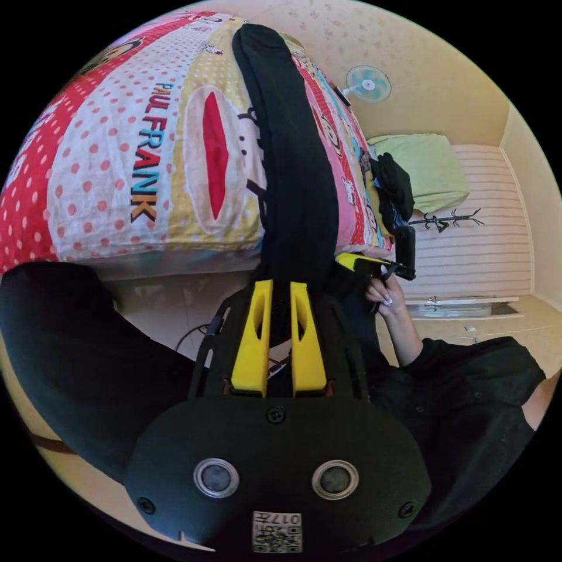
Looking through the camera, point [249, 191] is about 17 centimeters away.
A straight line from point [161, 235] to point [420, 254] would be 235 centimeters long.
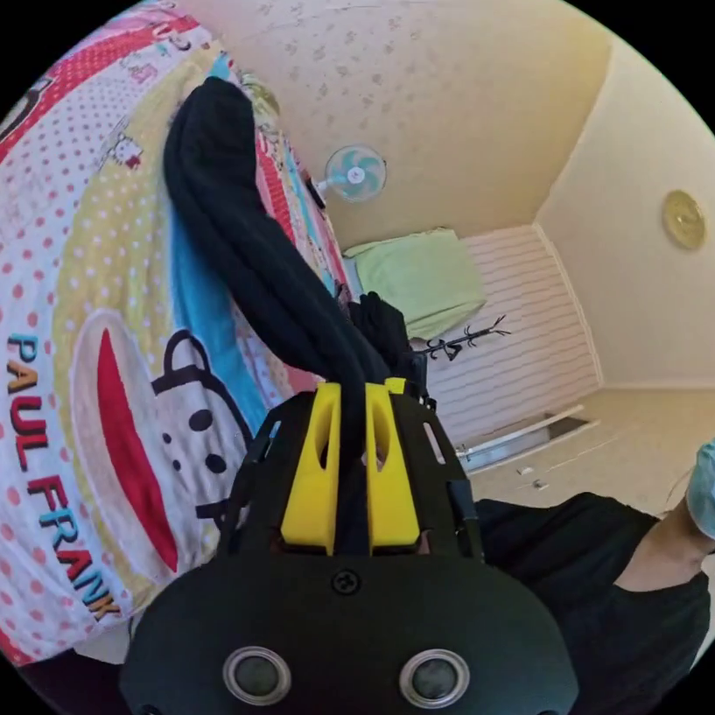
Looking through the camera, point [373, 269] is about 209 centimeters away.
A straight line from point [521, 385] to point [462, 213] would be 169 centimeters long.
